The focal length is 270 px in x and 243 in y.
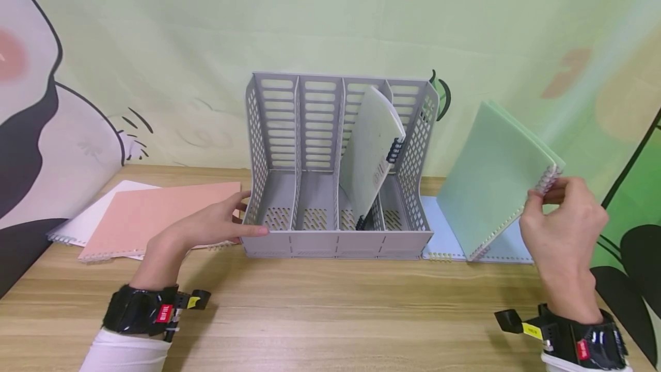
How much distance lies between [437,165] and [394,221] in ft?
0.66

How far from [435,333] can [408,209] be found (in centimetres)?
25.8

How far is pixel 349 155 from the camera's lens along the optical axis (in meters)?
0.60

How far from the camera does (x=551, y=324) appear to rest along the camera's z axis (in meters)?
0.31

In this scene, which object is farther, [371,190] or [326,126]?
[326,126]

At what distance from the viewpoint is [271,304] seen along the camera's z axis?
1.432 feet

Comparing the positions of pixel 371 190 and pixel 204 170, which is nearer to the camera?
pixel 371 190

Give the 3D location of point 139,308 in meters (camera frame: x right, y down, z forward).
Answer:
(-0.234, 0.163, 0.320)

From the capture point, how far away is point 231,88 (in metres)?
0.51

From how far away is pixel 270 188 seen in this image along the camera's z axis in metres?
0.63

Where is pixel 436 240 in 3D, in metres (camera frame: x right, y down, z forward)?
(0.206, 0.123, 0.543)

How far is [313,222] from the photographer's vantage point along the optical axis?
56.3 centimetres

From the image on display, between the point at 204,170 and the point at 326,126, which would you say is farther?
the point at 204,170

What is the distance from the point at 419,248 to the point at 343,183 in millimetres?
242

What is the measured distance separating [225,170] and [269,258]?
1.009ft

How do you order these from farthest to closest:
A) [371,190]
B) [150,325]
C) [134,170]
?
[134,170], [371,190], [150,325]

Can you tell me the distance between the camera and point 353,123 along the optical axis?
0.56 meters

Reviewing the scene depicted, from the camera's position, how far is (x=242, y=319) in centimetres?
41.5

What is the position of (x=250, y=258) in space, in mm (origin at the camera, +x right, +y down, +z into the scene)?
(-155, 148, 494)

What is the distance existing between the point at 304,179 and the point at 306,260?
0.24m

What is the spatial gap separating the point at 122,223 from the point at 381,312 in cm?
51.8

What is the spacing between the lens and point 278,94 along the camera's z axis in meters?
0.51

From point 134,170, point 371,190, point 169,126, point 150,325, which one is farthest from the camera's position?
point 134,170
